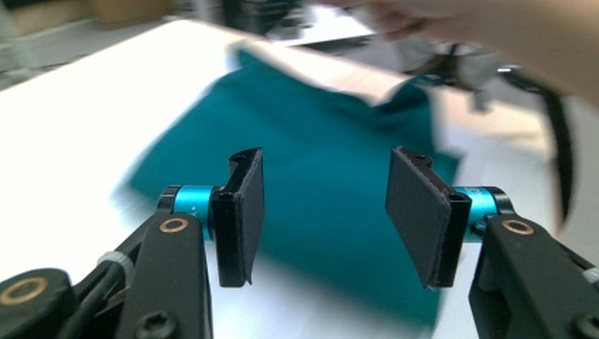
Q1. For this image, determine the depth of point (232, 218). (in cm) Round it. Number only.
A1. 8

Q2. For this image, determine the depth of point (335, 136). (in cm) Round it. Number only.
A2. 28

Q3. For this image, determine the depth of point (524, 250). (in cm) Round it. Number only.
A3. 6

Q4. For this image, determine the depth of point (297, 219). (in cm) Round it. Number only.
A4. 22

